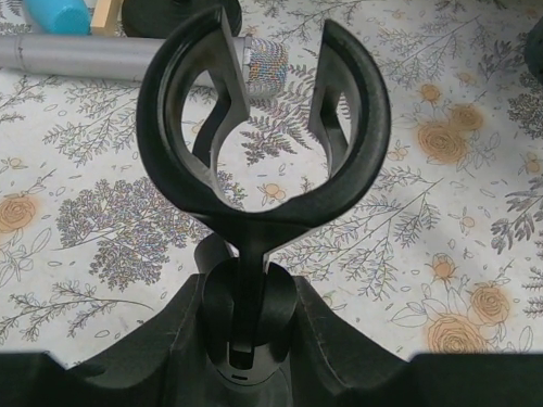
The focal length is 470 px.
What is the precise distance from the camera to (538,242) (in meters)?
0.351

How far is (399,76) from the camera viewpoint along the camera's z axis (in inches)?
16.94

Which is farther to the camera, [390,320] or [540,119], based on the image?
[540,119]

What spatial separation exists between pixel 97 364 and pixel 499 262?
12.87 inches

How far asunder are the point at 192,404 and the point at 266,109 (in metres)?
0.325

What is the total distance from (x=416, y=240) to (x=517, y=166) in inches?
4.84

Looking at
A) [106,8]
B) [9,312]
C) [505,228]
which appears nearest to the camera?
[9,312]

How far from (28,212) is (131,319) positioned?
109mm

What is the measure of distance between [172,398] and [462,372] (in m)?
0.046

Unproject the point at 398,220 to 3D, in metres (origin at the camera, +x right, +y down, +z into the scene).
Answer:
(0.093, 0.013, 0.347)

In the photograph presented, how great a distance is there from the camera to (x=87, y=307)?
0.286 m

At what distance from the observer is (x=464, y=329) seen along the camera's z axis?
30.7cm

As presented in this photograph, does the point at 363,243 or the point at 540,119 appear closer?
the point at 363,243

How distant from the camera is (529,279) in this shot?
33.3cm

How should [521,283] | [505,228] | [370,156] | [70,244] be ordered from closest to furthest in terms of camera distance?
1. [370,156]
2. [70,244]
3. [521,283]
4. [505,228]

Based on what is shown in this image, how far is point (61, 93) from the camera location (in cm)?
37.6

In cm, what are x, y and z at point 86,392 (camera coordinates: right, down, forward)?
(-1.7, 1.7, 4.1)

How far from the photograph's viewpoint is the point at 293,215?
3.77 inches

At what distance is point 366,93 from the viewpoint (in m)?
0.091

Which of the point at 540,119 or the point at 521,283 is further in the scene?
the point at 540,119

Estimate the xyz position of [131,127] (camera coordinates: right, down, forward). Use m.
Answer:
(-0.110, -0.059, 0.366)

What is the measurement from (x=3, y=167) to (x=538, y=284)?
39.3 cm

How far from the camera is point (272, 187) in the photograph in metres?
0.351
